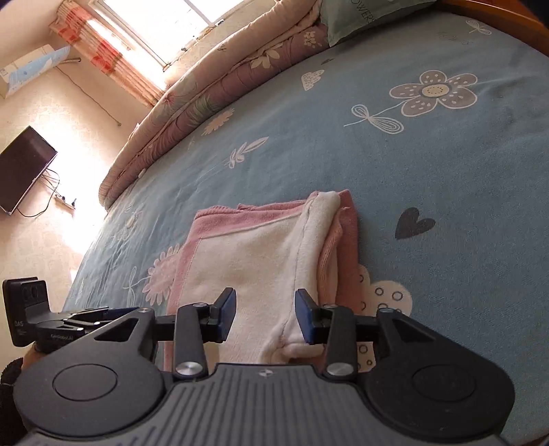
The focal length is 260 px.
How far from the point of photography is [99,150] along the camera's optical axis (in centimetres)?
204.6

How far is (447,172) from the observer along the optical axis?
0.673 ft

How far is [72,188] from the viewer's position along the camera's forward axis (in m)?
1.718

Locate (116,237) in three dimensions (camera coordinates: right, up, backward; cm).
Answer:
(-48.2, -0.4, -72.6)

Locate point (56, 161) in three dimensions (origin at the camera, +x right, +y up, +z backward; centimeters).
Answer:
(-182.9, 64.7, -159.1)

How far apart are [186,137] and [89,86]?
238.3 centimetres

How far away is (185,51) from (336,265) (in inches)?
105.72

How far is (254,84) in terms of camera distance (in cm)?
80.0

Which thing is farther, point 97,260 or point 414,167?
point 97,260

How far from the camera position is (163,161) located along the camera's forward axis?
866mm

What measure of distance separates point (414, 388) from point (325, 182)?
282 mm

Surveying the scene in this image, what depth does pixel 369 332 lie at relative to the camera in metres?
0.083

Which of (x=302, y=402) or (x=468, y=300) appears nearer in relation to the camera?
(x=302, y=402)

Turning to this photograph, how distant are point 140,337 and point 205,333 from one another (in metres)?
0.030

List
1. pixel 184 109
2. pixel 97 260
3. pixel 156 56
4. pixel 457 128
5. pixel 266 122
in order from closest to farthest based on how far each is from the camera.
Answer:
pixel 457 128, pixel 266 122, pixel 97 260, pixel 184 109, pixel 156 56

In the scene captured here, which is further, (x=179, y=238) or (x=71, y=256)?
(x=71, y=256)

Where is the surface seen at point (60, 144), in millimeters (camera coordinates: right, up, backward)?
(-1873, 833, -1650)

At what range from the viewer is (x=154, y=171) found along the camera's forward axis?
0.865 m

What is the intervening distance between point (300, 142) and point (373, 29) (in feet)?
1.811

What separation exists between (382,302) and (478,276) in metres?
0.085

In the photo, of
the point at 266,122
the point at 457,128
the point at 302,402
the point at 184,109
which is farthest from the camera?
the point at 184,109

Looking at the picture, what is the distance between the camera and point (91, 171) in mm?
1927

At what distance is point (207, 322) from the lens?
93 millimetres
